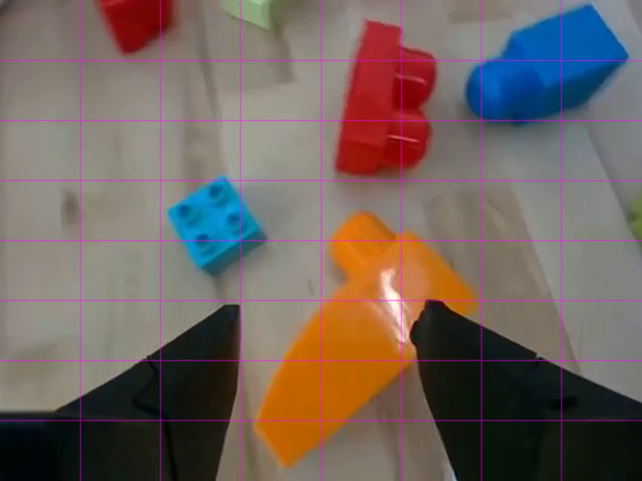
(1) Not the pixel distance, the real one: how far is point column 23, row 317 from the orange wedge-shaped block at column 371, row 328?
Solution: The actual distance between point column 23, row 317 and the orange wedge-shaped block at column 371, row 328 is close to 16.6 cm.
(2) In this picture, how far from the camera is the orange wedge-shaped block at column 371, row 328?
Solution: The range from the camera to the orange wedge-shaped block at column 371, row 328 is 16.2 cm.
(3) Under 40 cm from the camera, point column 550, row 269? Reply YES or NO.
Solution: YES
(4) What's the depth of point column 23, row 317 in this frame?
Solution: Point column 23, row 317 sits 19.7 cm from the camera.
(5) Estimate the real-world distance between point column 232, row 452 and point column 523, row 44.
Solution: The vector from point column 232, row 452 to point column 523, row 44 has a length of 21.9 cm.
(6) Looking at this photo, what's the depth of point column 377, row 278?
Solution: Point column 377, row 278 sits 16.7 cm from the camera.
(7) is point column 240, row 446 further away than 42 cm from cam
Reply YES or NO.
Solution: NO
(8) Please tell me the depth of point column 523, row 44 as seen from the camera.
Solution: Looking through the camera, point column 523, row 44 is about 19.9 cm away.
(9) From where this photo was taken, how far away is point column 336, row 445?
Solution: Point column 336, row 445 sits 18.1 cm from the camera.
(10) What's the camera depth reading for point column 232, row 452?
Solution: The z-distance from the camera to point column 232, row 452 is 18.0 cm.
